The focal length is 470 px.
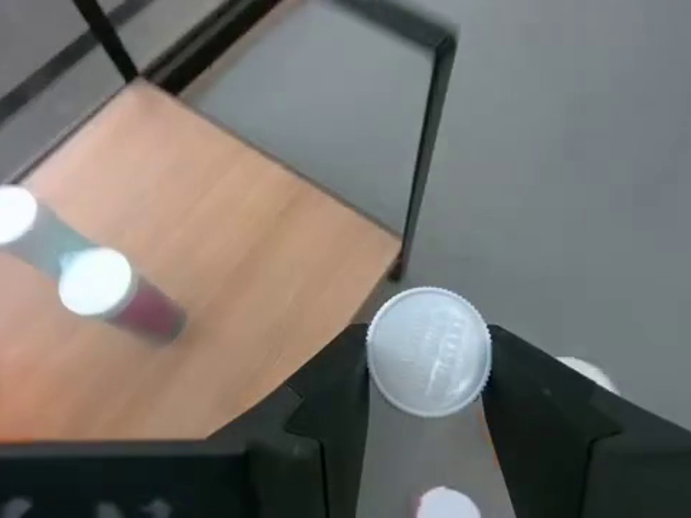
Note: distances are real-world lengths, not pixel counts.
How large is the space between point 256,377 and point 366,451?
7.8 centimetres

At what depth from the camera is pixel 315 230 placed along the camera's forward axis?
0.852ft

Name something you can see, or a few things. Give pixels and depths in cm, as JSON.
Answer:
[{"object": "shelf", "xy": [206, 274], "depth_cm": 25.2}]

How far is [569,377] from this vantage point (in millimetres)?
74

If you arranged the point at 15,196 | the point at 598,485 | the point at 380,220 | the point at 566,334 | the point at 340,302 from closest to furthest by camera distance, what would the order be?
the point at 598,485 → the point at 15,196 → the point at 340,302 → the point at 566,334 → the point at 380,220

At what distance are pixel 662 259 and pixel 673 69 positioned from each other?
165 millimetres

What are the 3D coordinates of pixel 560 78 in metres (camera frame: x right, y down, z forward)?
(0.164, -0.138, 0.343)

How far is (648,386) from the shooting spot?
10.19 inches

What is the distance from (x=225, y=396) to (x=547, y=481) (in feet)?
0.599

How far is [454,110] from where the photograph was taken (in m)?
0.337

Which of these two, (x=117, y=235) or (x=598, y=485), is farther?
(x=117, y=235)

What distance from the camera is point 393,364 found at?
9.4 centimetres

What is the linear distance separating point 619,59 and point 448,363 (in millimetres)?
365

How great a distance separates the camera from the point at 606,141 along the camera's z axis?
320 millimetres

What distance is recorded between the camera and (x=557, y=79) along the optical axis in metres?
0.342

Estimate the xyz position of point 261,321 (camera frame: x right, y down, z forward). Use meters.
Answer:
(-0.042, 0.032, 0.240)

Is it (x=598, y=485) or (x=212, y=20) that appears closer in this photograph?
(x=598, y=485)

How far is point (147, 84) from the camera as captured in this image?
0.988 ft
